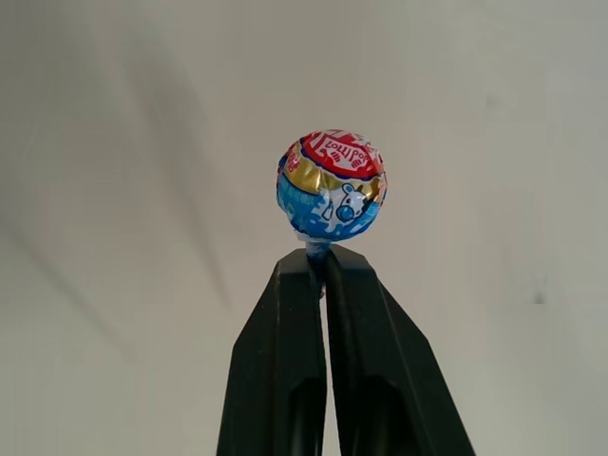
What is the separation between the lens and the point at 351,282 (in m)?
0.08

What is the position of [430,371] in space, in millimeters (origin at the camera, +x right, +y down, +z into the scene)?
(23, 25, 63)

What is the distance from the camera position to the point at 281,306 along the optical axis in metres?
0.07

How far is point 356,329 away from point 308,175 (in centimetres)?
3.4

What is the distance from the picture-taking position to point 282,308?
0.07 meters

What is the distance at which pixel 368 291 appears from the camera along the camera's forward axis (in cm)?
7.7

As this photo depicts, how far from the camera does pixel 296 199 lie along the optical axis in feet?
0.27

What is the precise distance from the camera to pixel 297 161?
8.5 centimetres

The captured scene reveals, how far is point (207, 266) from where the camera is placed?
15.6 cm

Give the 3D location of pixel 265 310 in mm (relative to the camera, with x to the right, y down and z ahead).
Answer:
(-6, 17, 75)

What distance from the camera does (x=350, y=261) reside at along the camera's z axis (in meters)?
0.09

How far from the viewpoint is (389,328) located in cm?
6.8

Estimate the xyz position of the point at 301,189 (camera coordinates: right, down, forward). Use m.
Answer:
(0.001, -0.008, 0.083)
